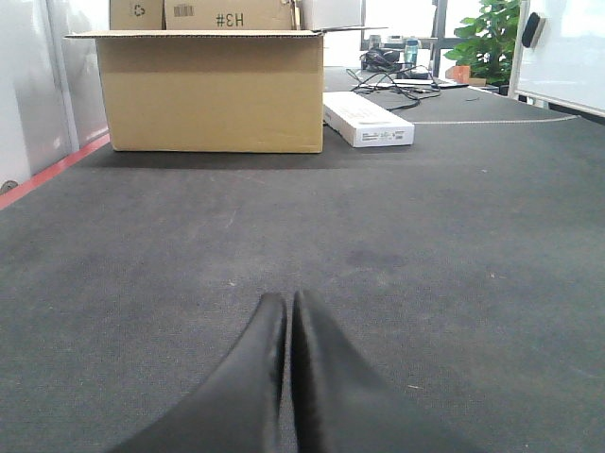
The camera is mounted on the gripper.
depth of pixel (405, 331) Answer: 417 mm.
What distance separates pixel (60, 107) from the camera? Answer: 1047 mm.
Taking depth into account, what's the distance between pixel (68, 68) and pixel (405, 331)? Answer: 1003 mm.
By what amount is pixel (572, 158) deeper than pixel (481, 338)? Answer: 557 mm.
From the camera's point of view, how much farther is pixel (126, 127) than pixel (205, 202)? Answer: 275 mm.
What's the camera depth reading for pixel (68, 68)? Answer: 1083 mm.
